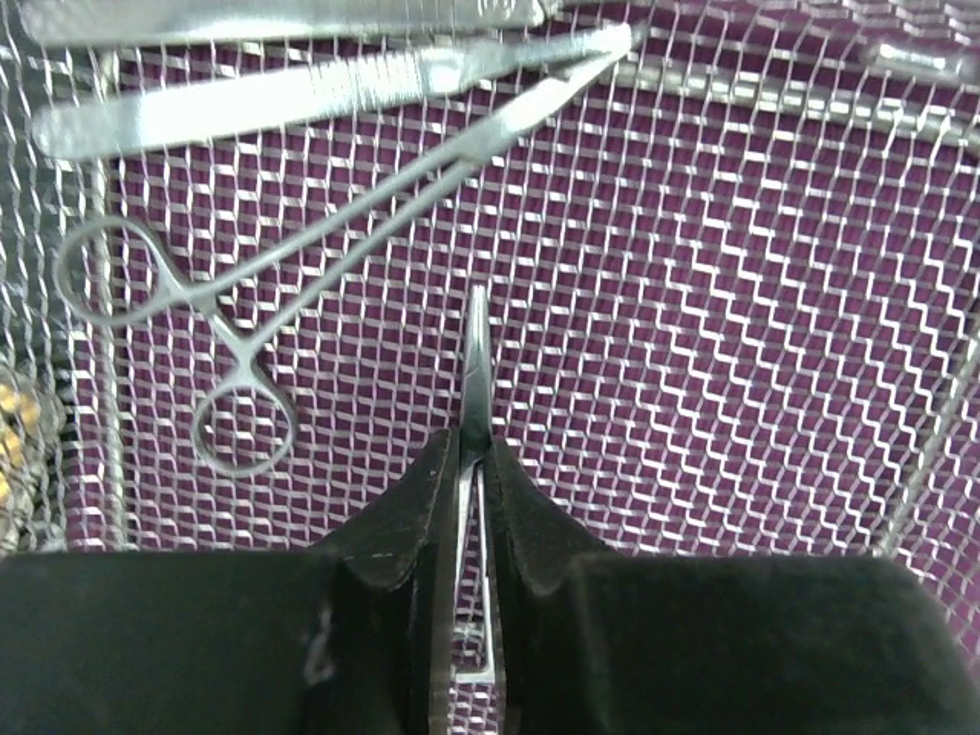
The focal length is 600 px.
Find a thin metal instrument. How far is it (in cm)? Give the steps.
Location: (175, 115)
Endpoints: (34, 138), (618, 46)
Size in pixels = √((618 − 34)² + (138 − 46)²) = 591 px
Actual size ≈ 12.6 cm
Distance = focal length × actual size / size in pixels = 600 × 12.6 / 591 = 12.8 cm
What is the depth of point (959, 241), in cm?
13.4
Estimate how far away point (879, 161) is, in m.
0.129
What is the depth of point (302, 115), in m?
0.127
